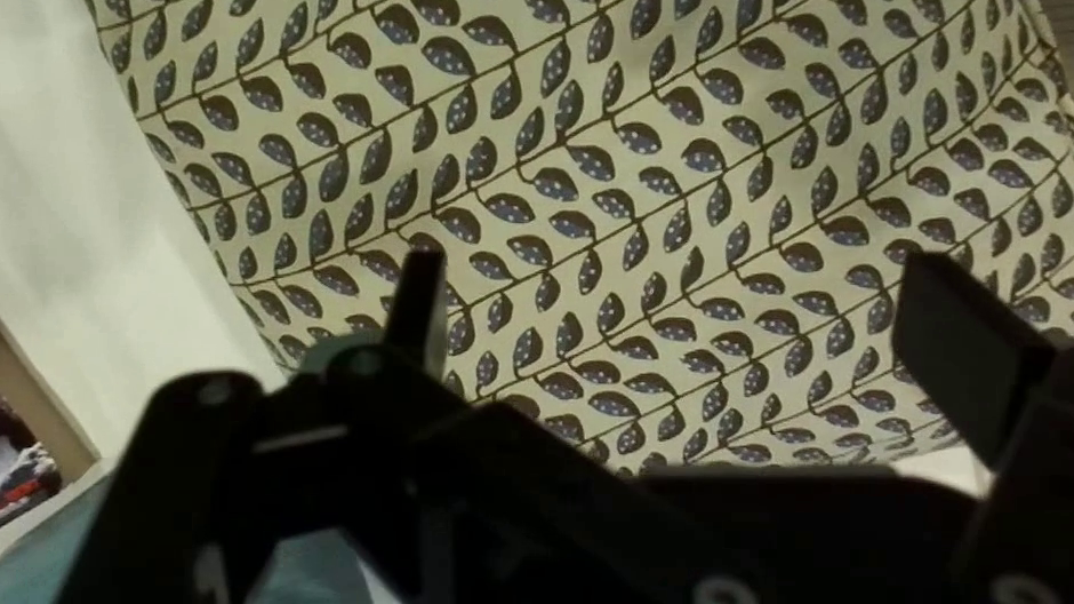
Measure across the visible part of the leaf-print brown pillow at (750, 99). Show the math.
Physical size ≈ 41.5 cm
Endpoints: (194, 225), (1051, 32)
Apparent size = √((1051 − 194)² + (225 − 32)²) = 878 px
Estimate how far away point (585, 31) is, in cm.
33.7
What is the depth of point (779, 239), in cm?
36.4
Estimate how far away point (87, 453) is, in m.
0.544
